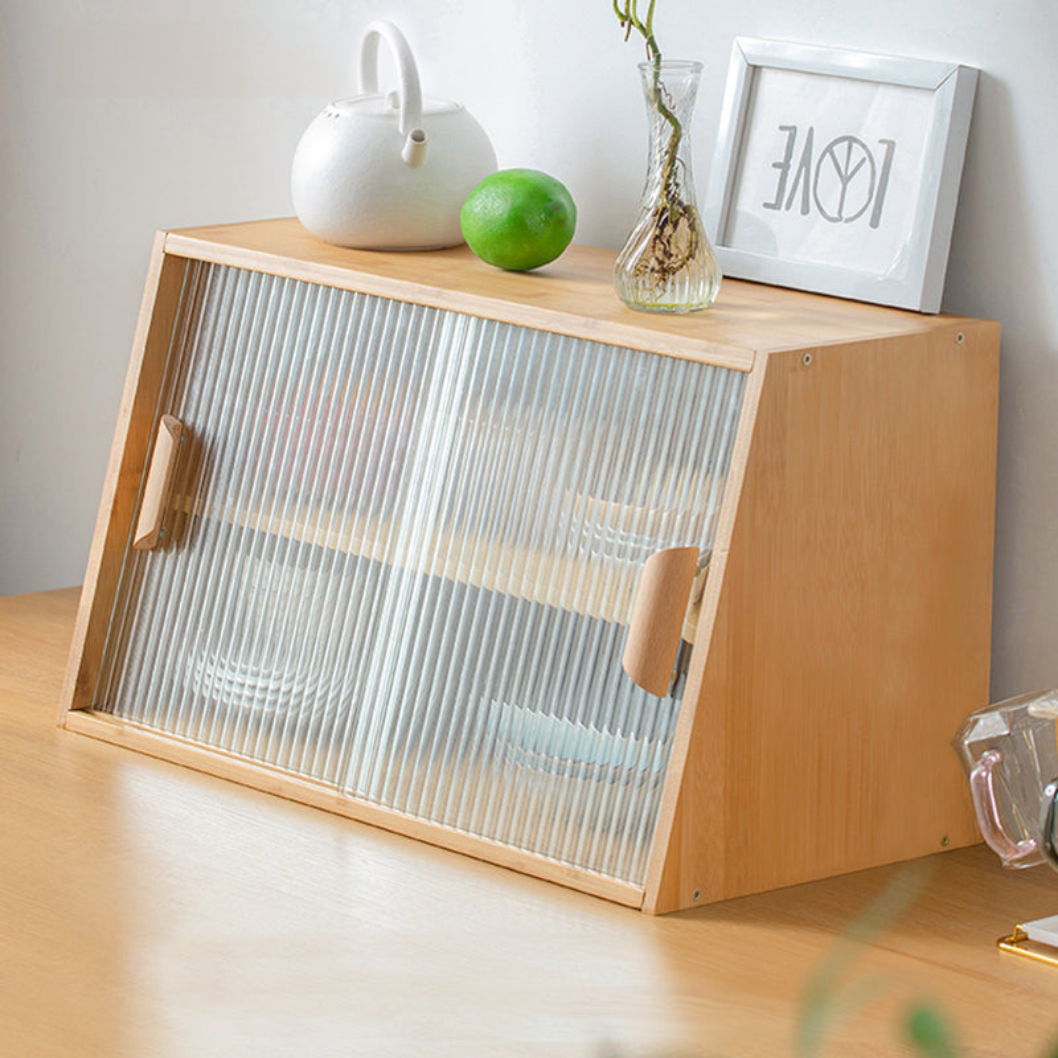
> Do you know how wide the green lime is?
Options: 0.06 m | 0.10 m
0.06 m
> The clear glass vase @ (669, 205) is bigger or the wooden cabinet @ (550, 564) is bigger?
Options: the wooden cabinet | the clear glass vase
the wooden cabinet
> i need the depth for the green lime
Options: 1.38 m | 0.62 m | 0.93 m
1.38 m
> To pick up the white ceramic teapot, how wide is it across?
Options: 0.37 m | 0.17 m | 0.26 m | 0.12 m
0.12 m
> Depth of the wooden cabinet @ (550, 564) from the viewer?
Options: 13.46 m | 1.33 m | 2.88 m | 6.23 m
1.33 m
